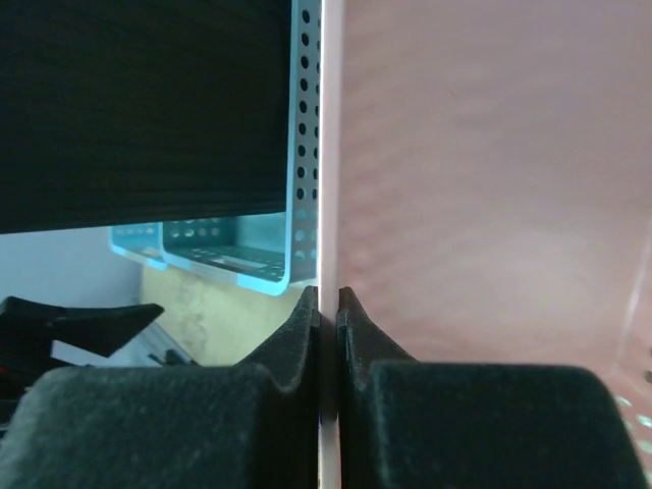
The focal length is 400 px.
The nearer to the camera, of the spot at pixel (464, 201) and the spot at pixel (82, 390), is the spot at pixel (82, 390).
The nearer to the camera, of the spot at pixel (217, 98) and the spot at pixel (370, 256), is the spot at pixel (370, 256).
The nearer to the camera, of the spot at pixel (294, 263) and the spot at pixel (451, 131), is the spot at pixel (451, 131).
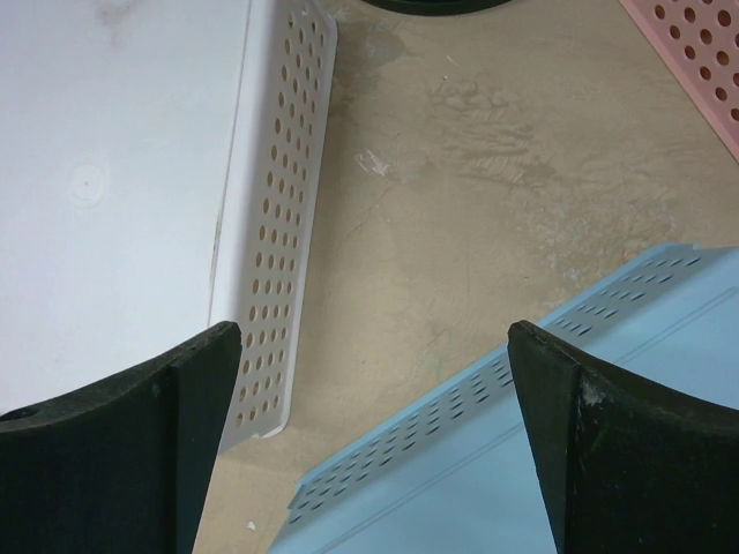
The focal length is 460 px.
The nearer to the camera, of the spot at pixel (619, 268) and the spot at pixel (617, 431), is the spot at pixel (617, 431).
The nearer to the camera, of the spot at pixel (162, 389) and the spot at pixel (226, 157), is the spot at pixel (162, 389).
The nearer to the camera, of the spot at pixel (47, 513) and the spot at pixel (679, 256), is the spot at pixel (47, 513).
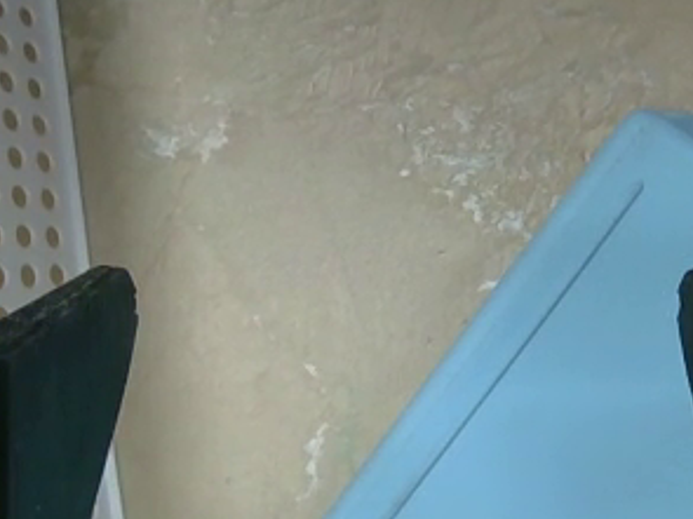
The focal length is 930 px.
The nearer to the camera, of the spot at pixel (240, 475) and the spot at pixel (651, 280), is the spot at pixel (651, 280).
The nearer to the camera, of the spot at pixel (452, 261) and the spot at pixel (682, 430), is the spot at pixel (682, 430).
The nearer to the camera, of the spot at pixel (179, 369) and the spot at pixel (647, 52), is the spot at pixel (647, 52).
